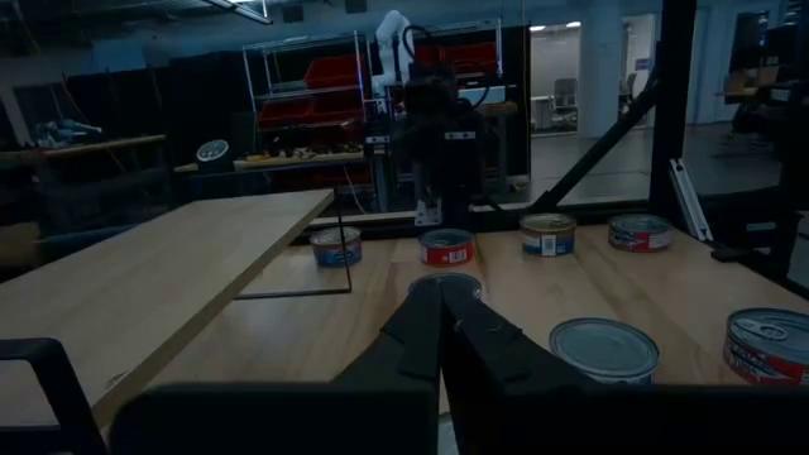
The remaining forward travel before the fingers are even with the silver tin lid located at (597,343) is 0.199 metres.
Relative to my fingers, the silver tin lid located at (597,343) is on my right.
